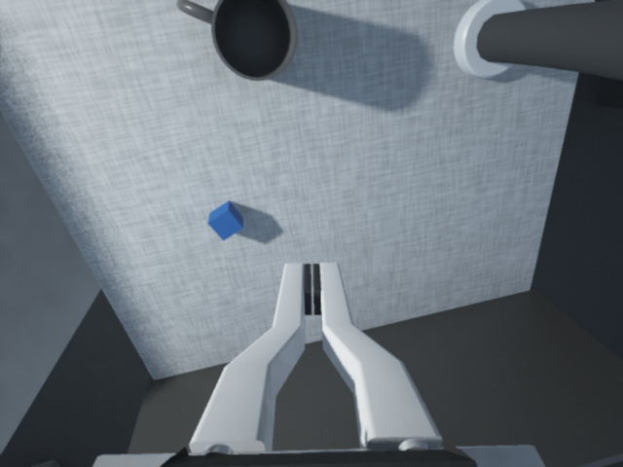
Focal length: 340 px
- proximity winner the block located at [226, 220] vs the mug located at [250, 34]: mug
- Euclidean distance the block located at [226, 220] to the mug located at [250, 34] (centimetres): 22.4
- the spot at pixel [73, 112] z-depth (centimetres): 39.4
